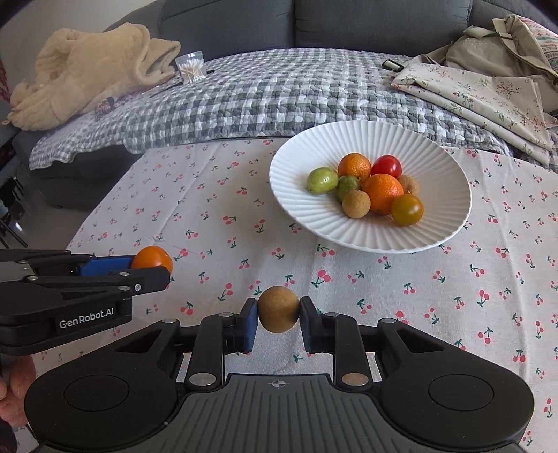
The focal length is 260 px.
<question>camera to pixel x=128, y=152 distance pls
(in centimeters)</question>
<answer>50.0cm</answer>
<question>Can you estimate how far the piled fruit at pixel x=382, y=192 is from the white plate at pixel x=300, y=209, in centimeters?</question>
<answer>7.9cm</answer>
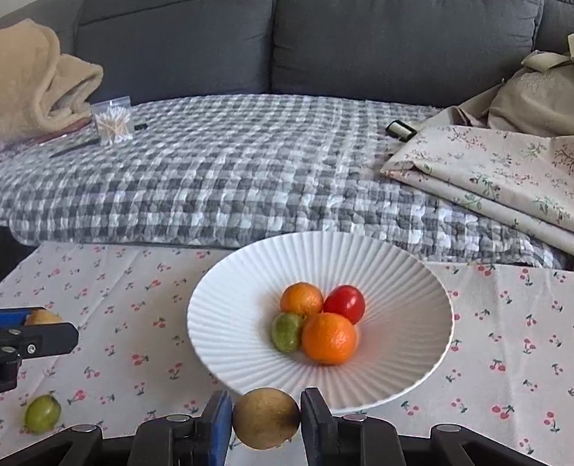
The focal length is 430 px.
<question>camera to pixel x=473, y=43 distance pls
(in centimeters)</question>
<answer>75.4cm</answer>
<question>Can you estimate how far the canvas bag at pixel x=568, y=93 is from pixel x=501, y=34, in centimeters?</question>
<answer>23.2cm</answer>
